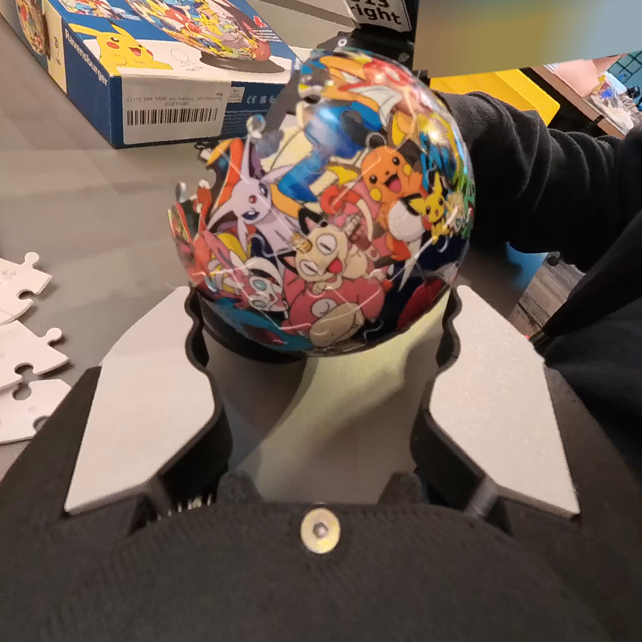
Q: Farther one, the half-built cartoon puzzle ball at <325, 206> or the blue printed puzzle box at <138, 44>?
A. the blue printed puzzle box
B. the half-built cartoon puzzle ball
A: A. the blue printed puzzle box
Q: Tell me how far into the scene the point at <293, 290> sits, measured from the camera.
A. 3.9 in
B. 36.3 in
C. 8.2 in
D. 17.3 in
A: A. 3.9 in
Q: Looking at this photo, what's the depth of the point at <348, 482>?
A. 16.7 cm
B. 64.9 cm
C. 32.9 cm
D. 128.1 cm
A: A. 16.7 cm
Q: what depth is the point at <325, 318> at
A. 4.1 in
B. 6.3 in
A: A. 4.1 in
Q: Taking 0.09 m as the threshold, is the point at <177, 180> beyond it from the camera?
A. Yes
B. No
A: A. Yes
